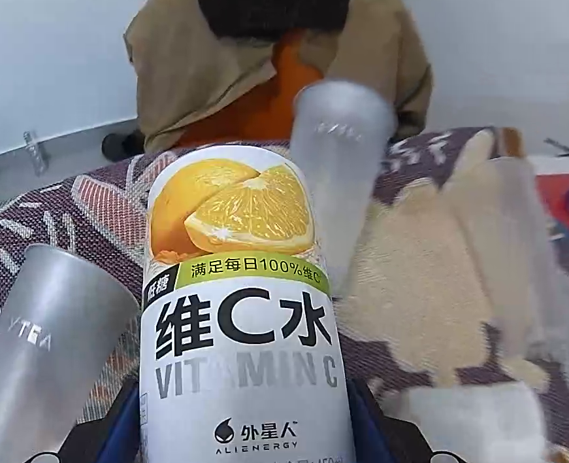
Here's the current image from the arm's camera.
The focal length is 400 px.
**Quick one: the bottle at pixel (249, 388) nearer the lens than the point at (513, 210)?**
Yes

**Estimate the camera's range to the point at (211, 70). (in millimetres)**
Roughly 782 mm from the viewpoint.

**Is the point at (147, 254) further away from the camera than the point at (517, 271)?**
No

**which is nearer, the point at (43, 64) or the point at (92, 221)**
Should be the point at (92, 221).

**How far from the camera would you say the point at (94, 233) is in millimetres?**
Roughly 297 mm from the viewpoint.

